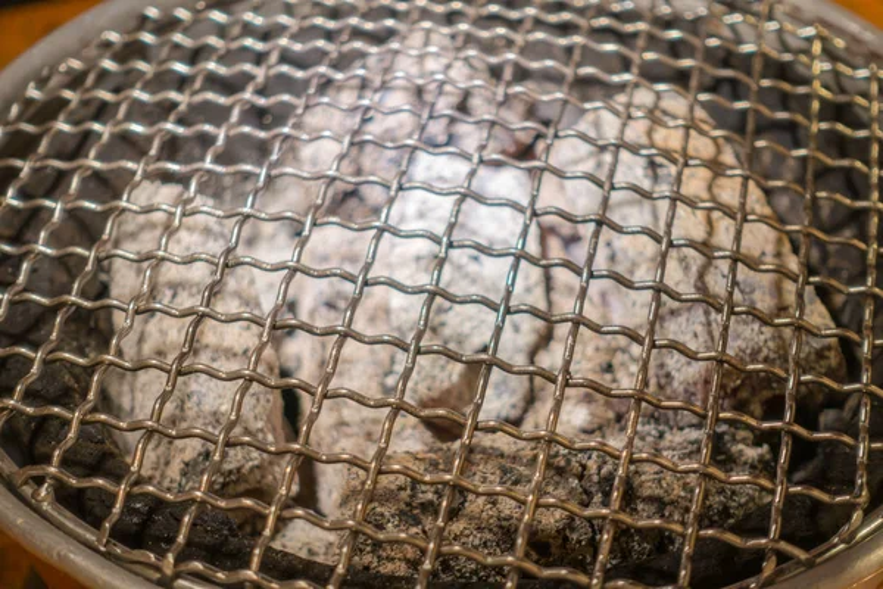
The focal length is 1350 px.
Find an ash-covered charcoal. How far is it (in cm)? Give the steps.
Location: (558, 483)
Endpoints: (343, 510), (770, 474)
Apparent size = sqrt((770 - 343)^2 + (510 - 474)^2) = 429 px
Actual size: about 9.5 cm
Depth = focal length * actual size / apparent size = 1350 * 9.5 / 429 = 29.9 cm
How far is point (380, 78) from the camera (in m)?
0.354
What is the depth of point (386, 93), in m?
0.363
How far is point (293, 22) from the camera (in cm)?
36.8
